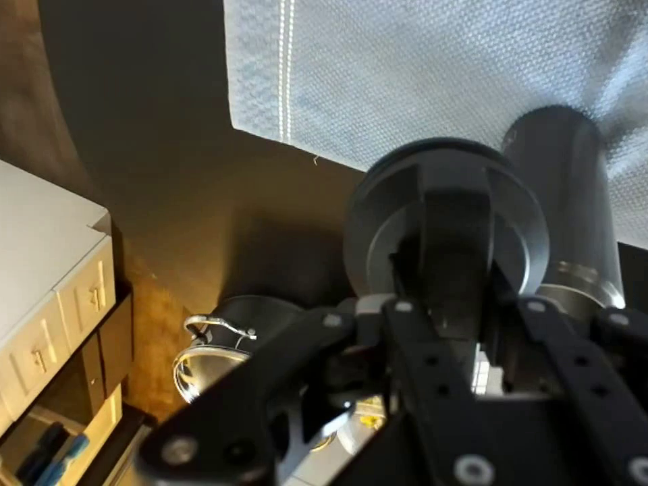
Is the black lid located at (450,183) less than 20 cm from the camera? Reply YES or NO. YES
Distance from the spot at (32,84) to the black lid located at (450,183) in cm? 180.2 cm
Depth-wise, how much farther is the spot at (32,84) than the spot at (483,121) in cm? 117.3 cm
From the camera, how far is the spot at (77,335) in cm? 188.5 cm
Estimate the distance from the camera to the spot at (90,400). Give it in cm. 224.8 cm
